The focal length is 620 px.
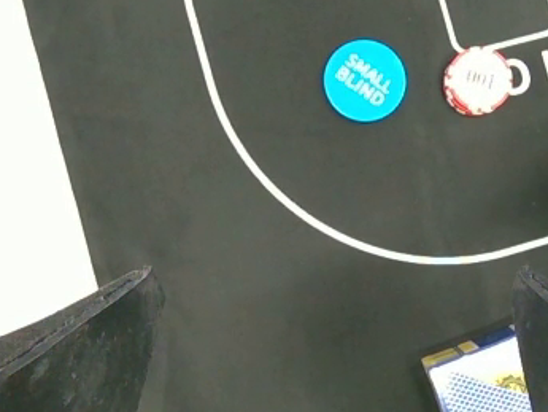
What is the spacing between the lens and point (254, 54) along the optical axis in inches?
15.19

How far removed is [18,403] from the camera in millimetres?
99

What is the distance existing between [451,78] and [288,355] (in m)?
0.196

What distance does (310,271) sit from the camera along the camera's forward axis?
0.380 metres

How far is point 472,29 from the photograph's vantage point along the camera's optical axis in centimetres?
37.8

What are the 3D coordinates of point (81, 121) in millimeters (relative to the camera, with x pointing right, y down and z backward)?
(-114, -50, -392)

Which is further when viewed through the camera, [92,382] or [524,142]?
[524,142]

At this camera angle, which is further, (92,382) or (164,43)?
(164,43)

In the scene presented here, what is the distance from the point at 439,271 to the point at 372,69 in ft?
0.430

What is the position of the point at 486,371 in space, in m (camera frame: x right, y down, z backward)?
(0.124, 0.097, -0.350)

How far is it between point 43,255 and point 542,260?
30.4cm

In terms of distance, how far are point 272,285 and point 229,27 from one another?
15.9 centimetres

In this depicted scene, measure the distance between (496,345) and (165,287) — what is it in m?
0.200

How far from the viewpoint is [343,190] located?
38.0cm

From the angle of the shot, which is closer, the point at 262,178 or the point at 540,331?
the point at 540,331

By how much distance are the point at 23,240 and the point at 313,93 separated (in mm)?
195

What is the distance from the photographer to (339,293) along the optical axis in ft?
1.243

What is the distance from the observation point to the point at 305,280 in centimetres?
38.0

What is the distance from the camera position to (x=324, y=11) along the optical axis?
384 millimetres

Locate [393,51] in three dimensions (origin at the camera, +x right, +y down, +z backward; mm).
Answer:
(74, -96, -380)

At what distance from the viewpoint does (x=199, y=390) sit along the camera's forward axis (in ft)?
1.256
